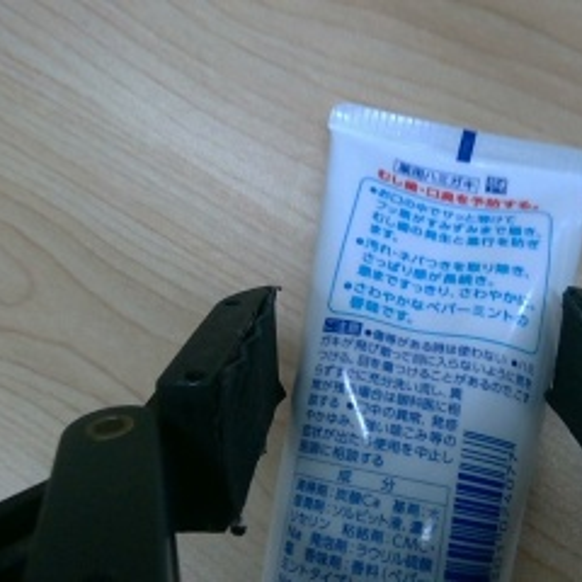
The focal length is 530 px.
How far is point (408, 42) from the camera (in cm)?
13.0
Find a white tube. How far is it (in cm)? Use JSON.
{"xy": [430, 364], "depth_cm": 9.1}
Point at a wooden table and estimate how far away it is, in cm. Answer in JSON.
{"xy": [40, 156], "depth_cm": 12.7}
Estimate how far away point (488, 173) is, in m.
0.099
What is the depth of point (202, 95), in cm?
12.9
